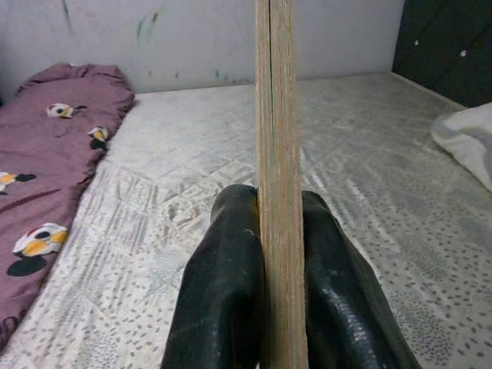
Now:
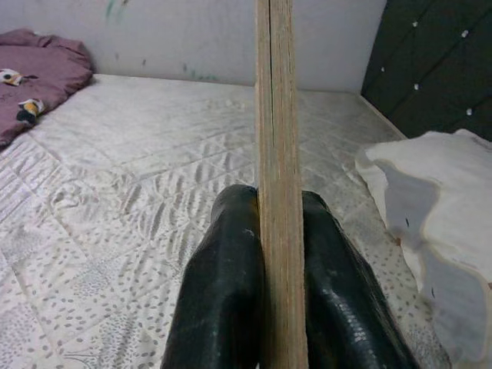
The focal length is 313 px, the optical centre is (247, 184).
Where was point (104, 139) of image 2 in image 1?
[179, 154]
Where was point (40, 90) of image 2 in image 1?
[94, 118]
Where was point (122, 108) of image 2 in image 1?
[177, 122]
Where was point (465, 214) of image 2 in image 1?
out of view
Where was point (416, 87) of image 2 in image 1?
[463, 53]
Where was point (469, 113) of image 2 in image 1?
out of view
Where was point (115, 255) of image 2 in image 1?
hidden
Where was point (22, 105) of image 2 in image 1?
[92, 134]
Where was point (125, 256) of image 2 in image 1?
hidden
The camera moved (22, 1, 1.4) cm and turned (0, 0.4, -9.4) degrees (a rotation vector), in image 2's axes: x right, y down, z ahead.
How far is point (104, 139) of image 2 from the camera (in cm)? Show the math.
In image 1: (179, 154)
Lens distortion: small
Without the rotation = (179, 154) rotated by (0, -0.4, 9.4) degrees = (183, 143)
Shift in x = 183 - 104 = 79 px
Pixels from centre = 183 - 247 = -64 px
Depth = (focal length * move right - pixels from centre * move ahead) / shift = (313 * 22 - (-64) * 1.4) / 79 = (6886 - (-89.6)) / 79 = 6975.6 / 79 = 88.3 cm
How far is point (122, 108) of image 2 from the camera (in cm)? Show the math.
In image 1: (177, 122)
Lens distortion: small
Without the rotation = (177, 122) rotated by (0, -0.4, 9.4) degrees = (186, 111)
Shift in x = 186 - 122 = 64 px
Pixels from centre = 186 - 247 = -61 px
Depth = (focal length * move right - pixels from centre * move ahead) / shift = (313 * 22 - (-61) * 1.4) / 64 = (6886 - (-85.4)) / 64 = 6971.4 / 64 = 108.9 cm
